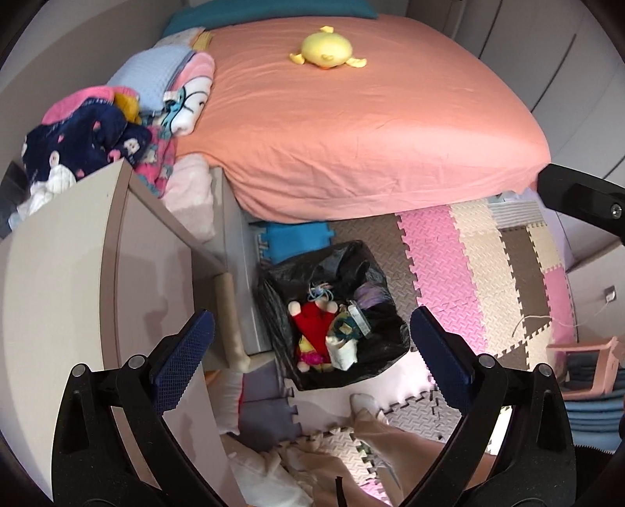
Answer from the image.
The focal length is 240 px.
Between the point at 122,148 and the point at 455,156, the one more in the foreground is the point at 122,148.
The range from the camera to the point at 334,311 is 704 millimeters.
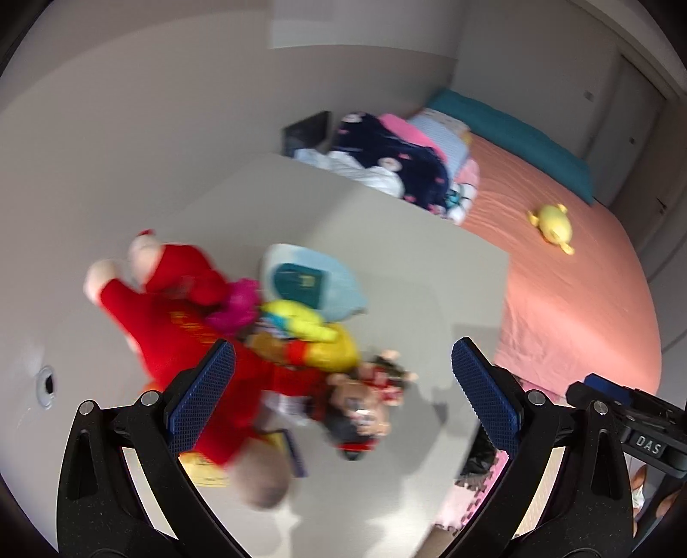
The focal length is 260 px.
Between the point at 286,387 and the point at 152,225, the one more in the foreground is the point at 286,387.
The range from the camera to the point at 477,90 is 1806 millimeters.
